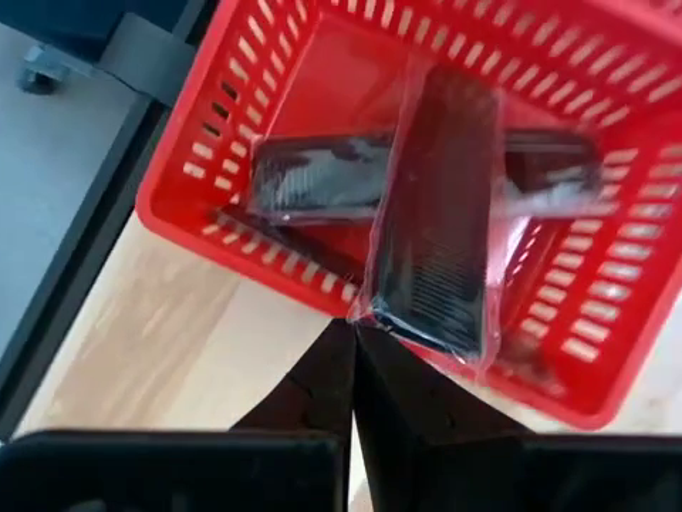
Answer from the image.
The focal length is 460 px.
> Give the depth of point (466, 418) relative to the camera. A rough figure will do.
6 cm
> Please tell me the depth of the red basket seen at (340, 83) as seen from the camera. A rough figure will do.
19 cm
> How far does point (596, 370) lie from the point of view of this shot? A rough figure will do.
14 cm
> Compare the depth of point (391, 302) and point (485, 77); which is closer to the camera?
Point (391, 302)
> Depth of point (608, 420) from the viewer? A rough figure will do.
14 cm
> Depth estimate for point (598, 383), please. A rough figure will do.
14 cm
